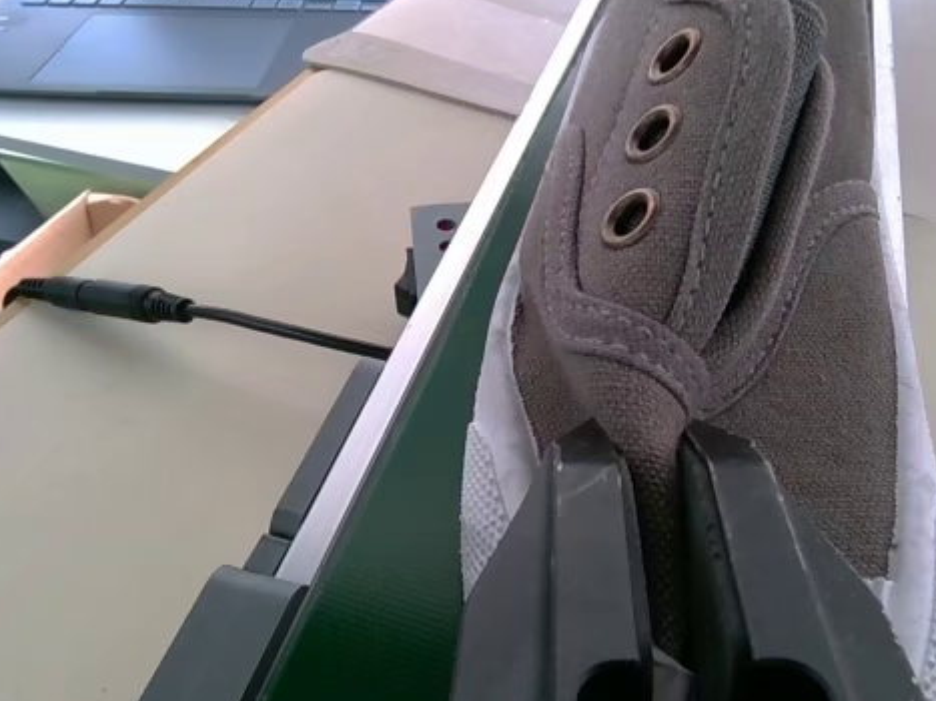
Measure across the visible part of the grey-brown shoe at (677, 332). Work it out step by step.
Real size ≈ 6.6 cm
Edge pixels: (492, 332), (908, 332)
Size in pixels = 908 - 492 = 416 px
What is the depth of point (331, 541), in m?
0.12
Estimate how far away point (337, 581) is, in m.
0.12
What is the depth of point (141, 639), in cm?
17.6
